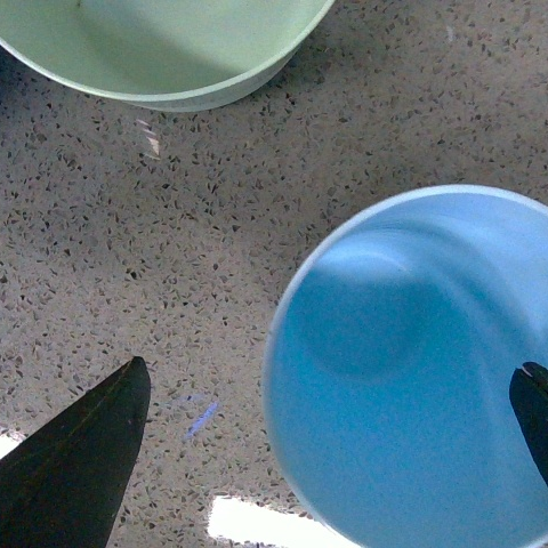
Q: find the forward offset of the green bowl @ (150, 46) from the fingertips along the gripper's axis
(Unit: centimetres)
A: 11.1
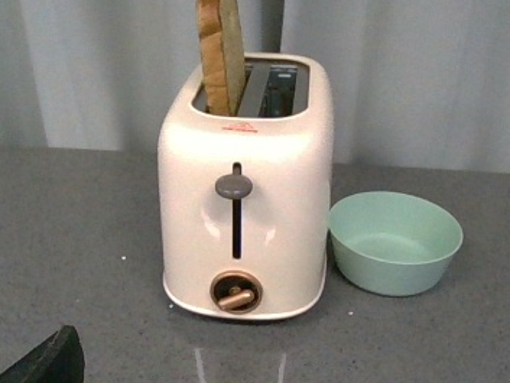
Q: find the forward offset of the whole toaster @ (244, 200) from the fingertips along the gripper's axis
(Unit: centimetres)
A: 27.6
